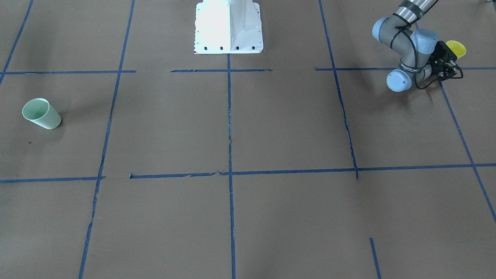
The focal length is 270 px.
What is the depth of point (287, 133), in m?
0.90
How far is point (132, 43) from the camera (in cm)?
102.4
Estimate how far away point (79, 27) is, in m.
1.06
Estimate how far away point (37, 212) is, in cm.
76.3
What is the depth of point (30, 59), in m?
0.97
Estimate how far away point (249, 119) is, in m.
0.92
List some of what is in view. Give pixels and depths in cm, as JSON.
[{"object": "green plastic cup", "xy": [39, 111], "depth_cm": 85.0}, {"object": "white pedestal column with base", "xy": [221, 26], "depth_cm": 99.5}]
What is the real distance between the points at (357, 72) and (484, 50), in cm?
57.3
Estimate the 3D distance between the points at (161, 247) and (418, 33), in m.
0.98
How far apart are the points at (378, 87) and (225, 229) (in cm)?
75.0
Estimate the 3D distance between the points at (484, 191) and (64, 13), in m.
1.64
